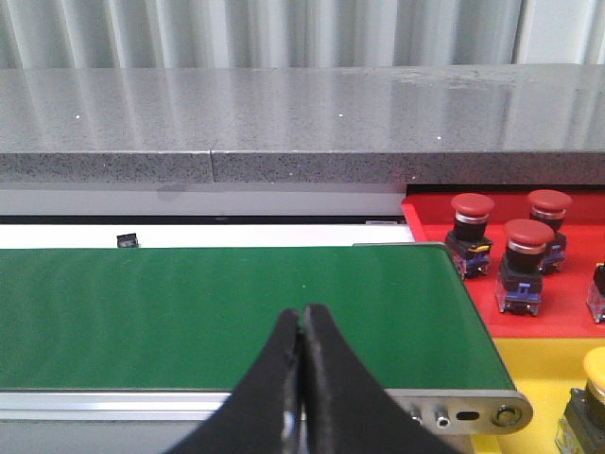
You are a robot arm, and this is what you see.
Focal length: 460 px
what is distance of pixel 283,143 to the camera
544 mm
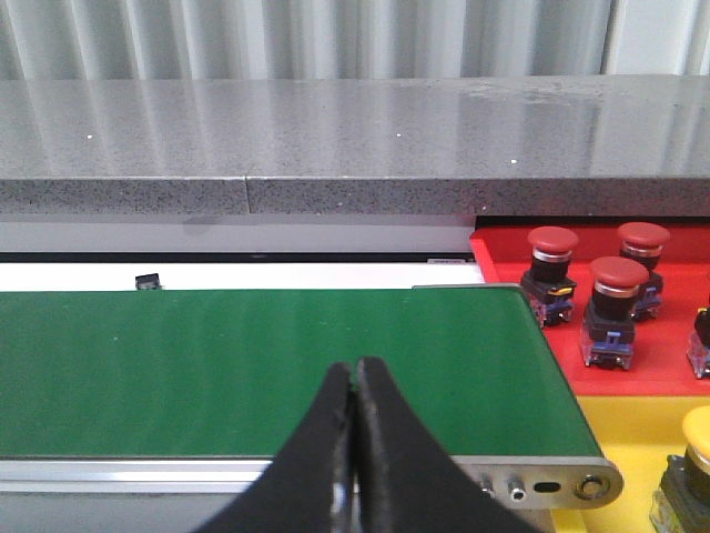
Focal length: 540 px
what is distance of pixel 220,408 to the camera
280 mm
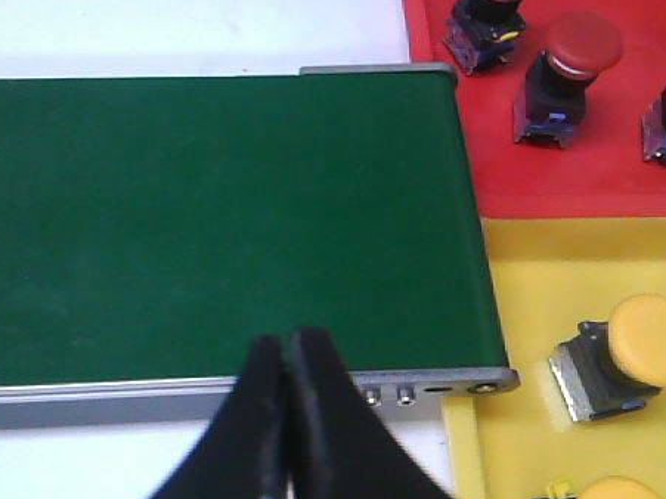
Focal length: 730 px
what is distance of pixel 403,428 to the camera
358 mm
